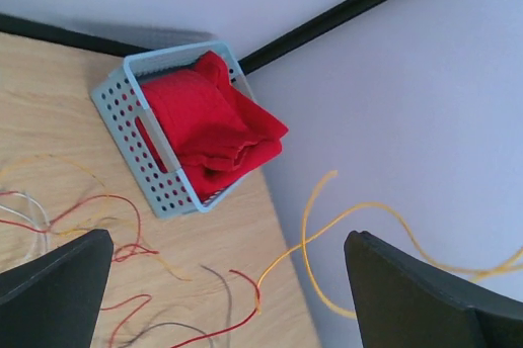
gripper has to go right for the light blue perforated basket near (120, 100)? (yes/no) No.
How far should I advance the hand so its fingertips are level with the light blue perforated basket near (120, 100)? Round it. 0.31 m.
